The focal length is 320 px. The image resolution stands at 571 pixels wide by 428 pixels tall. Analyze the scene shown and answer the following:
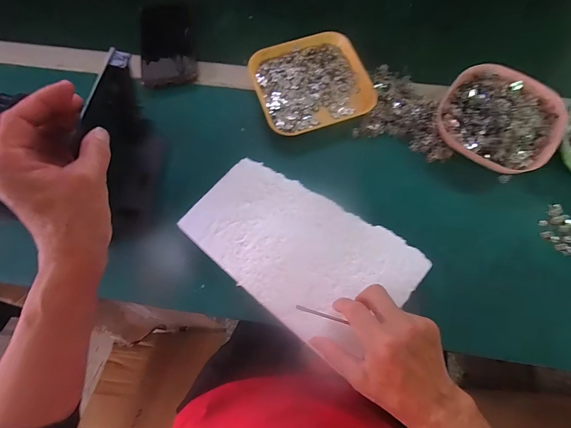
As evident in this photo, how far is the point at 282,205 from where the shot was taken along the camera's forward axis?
1.216 feet

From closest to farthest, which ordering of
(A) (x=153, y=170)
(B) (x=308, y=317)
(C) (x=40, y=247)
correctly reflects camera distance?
(C) (x=40, y=247)
(B) (x=308, y=317)
(A) (x=153, y=170)

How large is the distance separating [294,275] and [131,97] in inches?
9.87

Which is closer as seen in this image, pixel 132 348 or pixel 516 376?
pixel 132 348

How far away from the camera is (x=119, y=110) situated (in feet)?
1.02

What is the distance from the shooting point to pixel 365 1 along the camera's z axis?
1.855ft

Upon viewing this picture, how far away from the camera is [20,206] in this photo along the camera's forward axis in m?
0.21

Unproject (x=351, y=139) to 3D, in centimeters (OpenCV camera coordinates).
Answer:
(8.5, -9.8, 41.5)

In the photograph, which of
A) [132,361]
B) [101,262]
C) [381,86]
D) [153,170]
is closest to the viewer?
[101,262]

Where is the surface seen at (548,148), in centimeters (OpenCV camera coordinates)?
(30.9, -7.7, 37.4)

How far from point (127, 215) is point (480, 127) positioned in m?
0.42

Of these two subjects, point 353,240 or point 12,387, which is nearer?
point 12,387

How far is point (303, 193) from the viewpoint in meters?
0.38

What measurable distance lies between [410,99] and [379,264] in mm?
225

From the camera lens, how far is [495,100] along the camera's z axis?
15.02 inches

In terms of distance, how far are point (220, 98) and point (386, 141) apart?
0.767 feet

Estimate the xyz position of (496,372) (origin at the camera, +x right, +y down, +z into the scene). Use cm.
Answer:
(65.2, 48.9, 98.2)

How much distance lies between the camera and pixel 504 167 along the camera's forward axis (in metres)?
0.38

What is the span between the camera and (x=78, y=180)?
0.22 meters

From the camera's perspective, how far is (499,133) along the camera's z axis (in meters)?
0.38

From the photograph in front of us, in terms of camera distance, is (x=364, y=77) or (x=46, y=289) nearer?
(x=46, y=289)

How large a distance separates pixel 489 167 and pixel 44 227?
444mm

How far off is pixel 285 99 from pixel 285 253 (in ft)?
0.69
